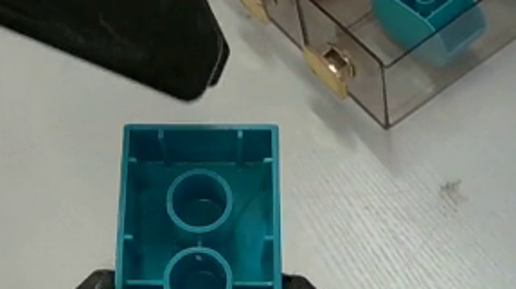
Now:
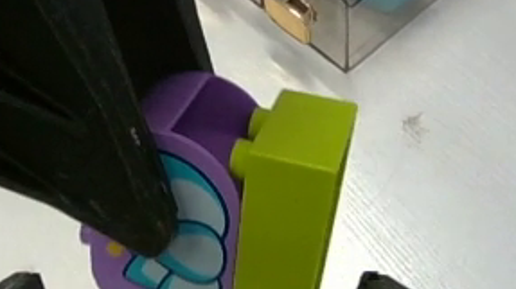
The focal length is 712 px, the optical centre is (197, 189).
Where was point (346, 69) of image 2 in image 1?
[386, 126]
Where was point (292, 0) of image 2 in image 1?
[330, 54]
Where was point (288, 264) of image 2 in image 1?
moved
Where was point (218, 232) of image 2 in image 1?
moved
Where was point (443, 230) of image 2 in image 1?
out of view
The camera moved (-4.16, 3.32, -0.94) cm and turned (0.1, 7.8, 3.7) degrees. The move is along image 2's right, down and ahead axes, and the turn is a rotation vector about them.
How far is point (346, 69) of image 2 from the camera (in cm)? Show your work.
In image 1: (386, 126)
Lens distortion: small
Corrected for the turn = (386, 126) rotated by (-0.1, -7.8, -3.7) degrees = (281, 120)
Parallax in x = 281 - 346 = -65 px
Pixels from centre = 281 - 197 = 84 px
Depth = (focal length * move right - pixels from centre * move ahead) / parallax = (712 * (-4.16) - 84 * (-0.94)) / (-65) = (-2961.92 - (-78.96)) / (-65) = -2882.96 / (-65) = 44.4 cm
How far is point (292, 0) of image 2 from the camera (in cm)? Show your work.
In image 1: (330, 54)
Lens distortion: small
Corrected for the turn = (330, 54) rotated by (-0.1, -7.8, -3.7) degrees = (223, 52)
Parallax in x = 223 - 292 = -69 px
Pixels from centre = 223 - 197 = 26 px
Depth = (focal length * move right - pixels from centre * move ahead) / parallax = (712 * (-4.16) - 26 * (-0.94)) / (-69) = (-2961.92 - (-24.44)) / (-69) = -2937.48 / (-69) = 42.6 cm
